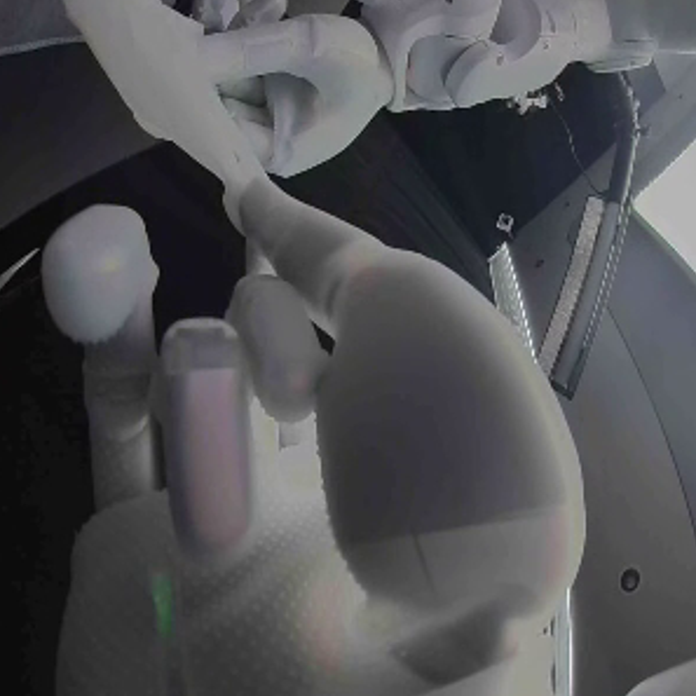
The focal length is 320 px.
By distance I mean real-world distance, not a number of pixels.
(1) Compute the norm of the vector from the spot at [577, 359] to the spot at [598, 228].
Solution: around 24.2 centimetres
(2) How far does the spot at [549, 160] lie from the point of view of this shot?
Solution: around 217.7 centimetres
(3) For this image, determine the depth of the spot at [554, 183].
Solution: around 226.9 centimetres
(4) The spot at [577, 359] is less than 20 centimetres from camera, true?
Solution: nope
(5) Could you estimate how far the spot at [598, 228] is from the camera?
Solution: around 55.3 centimetres
